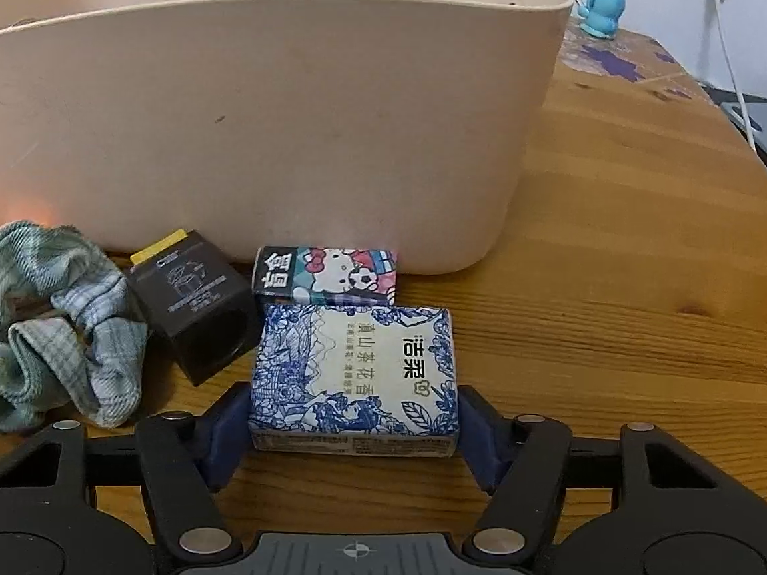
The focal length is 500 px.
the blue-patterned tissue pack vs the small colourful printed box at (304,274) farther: the small colourful printed box
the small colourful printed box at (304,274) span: 51 mm
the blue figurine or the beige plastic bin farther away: the blue figurine
